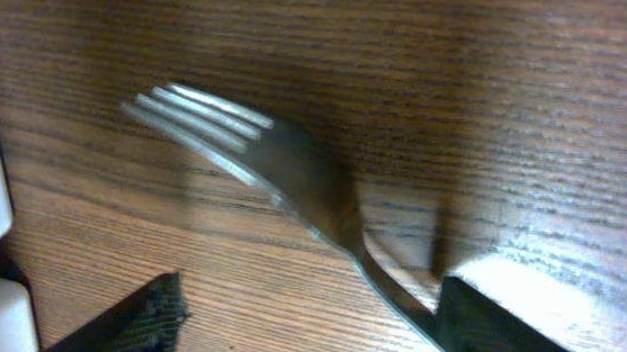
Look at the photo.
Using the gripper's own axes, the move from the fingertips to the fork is 11 mm left, 32 mm up and 20 mm forward.
